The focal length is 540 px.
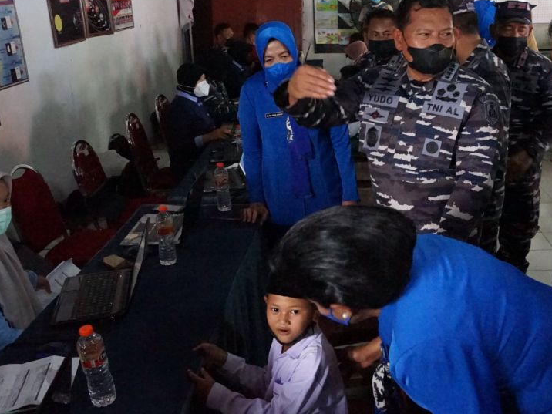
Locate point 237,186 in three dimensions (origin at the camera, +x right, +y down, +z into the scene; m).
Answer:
(-0.20, -0.11, 2.95)

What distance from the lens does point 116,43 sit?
5151 millimetres

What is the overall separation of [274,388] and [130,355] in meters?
0.42

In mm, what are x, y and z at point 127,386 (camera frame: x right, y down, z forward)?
(-386, 474, 1525)

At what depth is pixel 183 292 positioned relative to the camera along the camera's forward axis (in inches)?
76.6

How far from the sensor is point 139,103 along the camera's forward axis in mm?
5755

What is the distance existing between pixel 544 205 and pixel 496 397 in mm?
3856

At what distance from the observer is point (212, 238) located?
7.71 feet

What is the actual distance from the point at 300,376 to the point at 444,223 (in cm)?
66

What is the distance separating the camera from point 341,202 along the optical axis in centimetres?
247

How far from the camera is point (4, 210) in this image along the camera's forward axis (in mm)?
2030

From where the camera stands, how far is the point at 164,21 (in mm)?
6555

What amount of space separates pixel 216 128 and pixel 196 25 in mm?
3653

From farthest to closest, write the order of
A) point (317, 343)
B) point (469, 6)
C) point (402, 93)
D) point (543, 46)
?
point (543, 46), point (469, 6), point (402, 93), point (317, 343)

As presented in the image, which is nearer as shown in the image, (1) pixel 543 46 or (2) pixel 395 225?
(2) pixel 395 225

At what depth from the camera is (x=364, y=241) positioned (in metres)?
0.95

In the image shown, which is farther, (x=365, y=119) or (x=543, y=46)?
(x=543, y=46)

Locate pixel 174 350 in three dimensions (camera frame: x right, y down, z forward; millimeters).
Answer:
(-288, 415, 1651)

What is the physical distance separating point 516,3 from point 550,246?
5.99 feet

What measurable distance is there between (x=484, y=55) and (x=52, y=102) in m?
3.01

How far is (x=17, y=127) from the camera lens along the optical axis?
3548mm

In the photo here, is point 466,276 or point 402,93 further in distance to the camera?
point 402,93

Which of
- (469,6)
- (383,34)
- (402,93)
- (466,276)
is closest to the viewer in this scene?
(466,276)
